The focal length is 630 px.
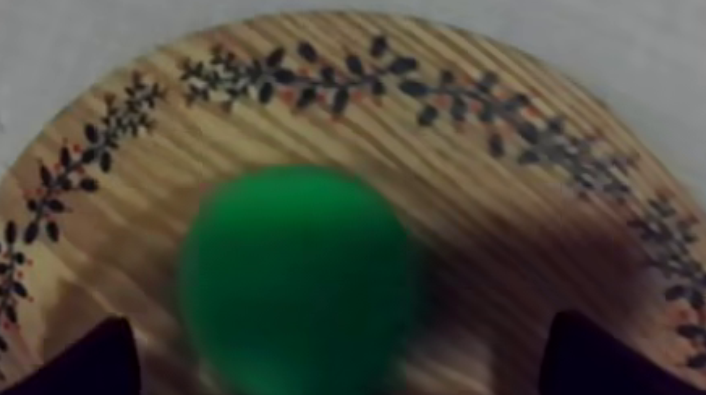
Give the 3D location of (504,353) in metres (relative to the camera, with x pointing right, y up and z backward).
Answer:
(0.050, -0.051, -0.198)

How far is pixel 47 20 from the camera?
0.817 ft

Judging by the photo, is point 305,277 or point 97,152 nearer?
point 305,277

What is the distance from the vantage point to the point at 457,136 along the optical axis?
203mm

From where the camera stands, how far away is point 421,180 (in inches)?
8.05

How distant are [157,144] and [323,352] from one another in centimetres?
9.7

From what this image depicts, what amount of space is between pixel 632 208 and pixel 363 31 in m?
0.108

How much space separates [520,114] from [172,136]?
0.399ft

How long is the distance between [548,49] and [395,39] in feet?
0.175

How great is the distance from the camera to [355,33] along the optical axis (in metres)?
0.209

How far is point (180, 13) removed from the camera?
9.22 inches

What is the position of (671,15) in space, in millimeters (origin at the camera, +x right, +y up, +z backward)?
(115, 65, -198)

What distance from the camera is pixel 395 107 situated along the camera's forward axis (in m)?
0.207

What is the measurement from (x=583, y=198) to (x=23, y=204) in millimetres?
209

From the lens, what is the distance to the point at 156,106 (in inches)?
8.69

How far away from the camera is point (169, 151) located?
0.720 ft

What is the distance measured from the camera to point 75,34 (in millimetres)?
245

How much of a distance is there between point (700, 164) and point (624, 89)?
0.038m

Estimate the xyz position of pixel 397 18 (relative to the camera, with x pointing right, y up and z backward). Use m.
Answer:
(0.015, 0.061, -0.207)

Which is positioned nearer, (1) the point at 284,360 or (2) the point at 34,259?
(1) the point at 284,360

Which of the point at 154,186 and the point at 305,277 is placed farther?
the point at 154,186
